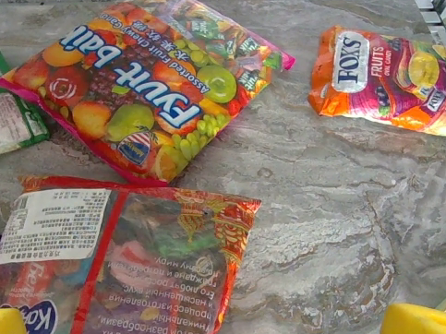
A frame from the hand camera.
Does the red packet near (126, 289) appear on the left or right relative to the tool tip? left
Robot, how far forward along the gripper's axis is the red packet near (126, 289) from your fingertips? 12.5 centimeters
